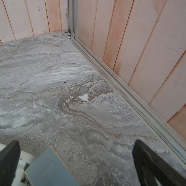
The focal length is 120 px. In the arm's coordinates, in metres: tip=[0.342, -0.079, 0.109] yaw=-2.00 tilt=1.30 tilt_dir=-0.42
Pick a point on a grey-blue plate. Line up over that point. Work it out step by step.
Grey-blue plate: at (51, 167)
Going straight down, the gripper lands at: (79, 176)
Error right in the image ≈ -0.031 m
Error up in the image ≈ -0.001 m
Image right, in the arm's axes = (cos(yaw), sin(yaw)) = (cos(-2.00), sin(-2.00)) = (-0.416, -0.909)
Image up, in the arm's axes = (-sin(yaw), cos(yaw)) = (0.909, -0.416)
Move = error right * image right + error up * image up = -0.031 * (-0.416, -0.909) + (-0.001) * (0.909, -0.416) = (0.012, 0.029) m
New position = tip + move = (0.342, -0.079) + (0.012, 0.029) = (0.354, -0.050) m
Length of the move = sqrt(0.012^2 + 0.029^2) = 0.031 m
Lined up before the move (within 0.02 m)? 0.031 >= 0.02, so no
